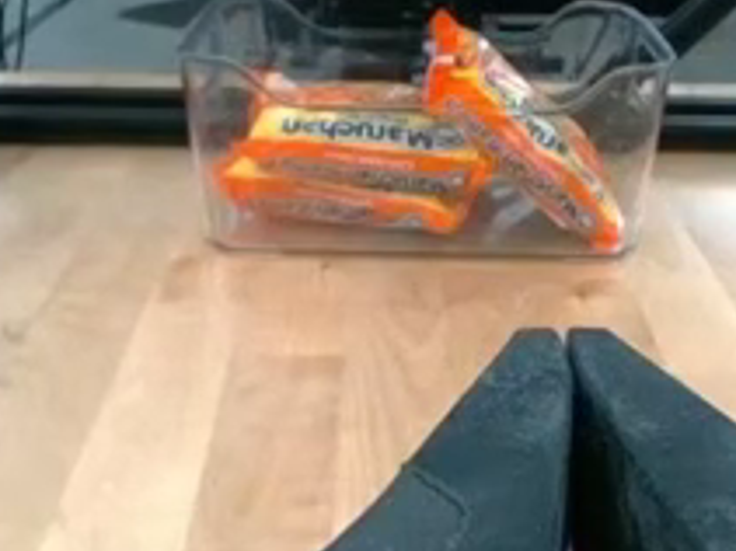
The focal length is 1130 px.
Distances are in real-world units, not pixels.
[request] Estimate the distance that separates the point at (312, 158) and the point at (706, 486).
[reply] The distance is about 51.4 cm.
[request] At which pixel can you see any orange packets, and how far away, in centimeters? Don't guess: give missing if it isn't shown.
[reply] (420, 151), 57.2 cm
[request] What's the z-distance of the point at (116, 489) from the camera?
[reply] That's 40.4 cm.
